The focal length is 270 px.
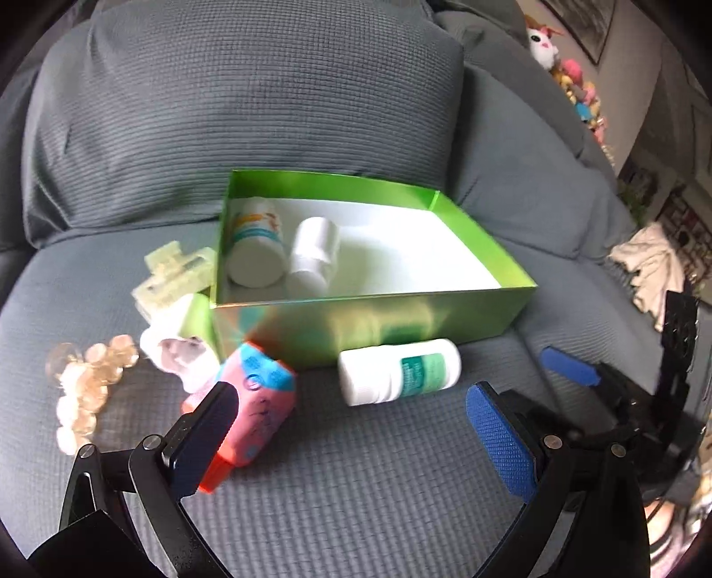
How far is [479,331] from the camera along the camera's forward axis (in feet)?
0.791

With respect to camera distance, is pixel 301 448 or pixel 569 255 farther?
pixel 569 255

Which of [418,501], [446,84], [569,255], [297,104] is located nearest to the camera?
[418,501]

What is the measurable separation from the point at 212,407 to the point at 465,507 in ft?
0.592

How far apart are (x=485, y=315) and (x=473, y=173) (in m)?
0.342

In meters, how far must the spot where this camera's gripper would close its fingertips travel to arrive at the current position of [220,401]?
0.064

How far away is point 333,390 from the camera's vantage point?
0.191m

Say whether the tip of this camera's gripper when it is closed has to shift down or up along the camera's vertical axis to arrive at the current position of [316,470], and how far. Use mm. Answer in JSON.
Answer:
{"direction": "down", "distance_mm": 71}

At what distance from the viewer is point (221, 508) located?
0.114 m

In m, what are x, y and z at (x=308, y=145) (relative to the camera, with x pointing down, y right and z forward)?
(-0.178, -0.050, 0.273)

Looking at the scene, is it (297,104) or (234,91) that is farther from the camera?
(297,104)

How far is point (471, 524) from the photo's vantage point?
134 mm

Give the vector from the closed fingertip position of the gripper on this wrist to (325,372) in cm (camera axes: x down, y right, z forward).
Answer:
(1.7, -1.9, 6.9)

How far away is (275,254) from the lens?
229mm

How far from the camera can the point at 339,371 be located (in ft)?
0.631

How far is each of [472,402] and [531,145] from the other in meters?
0.597

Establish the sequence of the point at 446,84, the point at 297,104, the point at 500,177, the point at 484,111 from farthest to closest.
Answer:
the point at 500,177
the point at 484,111
the point at 446,84
the point at 297,104

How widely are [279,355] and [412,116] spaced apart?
329mm

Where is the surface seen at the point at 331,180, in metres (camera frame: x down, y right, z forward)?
(-0.144, -0.025, 0.301)

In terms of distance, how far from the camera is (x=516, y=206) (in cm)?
48.7

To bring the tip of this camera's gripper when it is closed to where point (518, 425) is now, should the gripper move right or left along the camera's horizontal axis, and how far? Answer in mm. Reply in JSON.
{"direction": "right", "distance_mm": 54}

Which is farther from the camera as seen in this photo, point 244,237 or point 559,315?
point 559,315

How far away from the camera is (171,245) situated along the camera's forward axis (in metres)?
0.203

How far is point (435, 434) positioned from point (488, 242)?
0.709 ft

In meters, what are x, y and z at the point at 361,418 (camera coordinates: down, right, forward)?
(0.081, 0.006, 0.179)

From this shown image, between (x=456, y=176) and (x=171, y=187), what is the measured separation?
0.448 metres

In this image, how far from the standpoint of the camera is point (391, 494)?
0.145 meters
